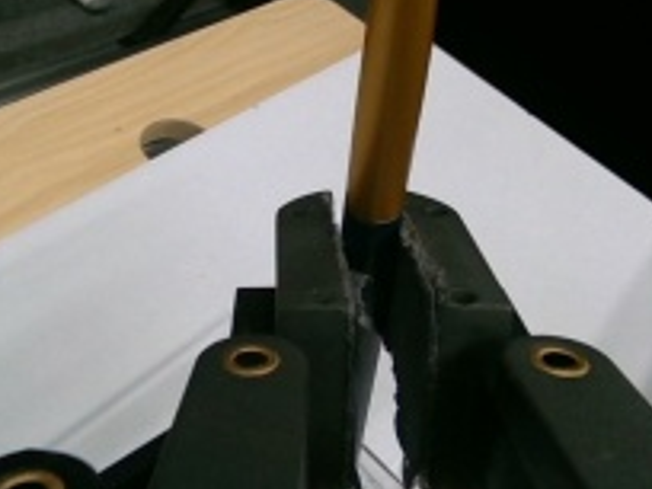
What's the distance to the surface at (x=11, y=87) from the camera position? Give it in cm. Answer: 132.0
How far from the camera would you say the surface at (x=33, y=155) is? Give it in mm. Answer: 401
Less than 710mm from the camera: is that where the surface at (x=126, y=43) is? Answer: no
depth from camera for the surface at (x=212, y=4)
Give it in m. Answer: 1.687
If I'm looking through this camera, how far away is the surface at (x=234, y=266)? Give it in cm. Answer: 37.0
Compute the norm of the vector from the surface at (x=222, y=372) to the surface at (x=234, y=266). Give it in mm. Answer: 303
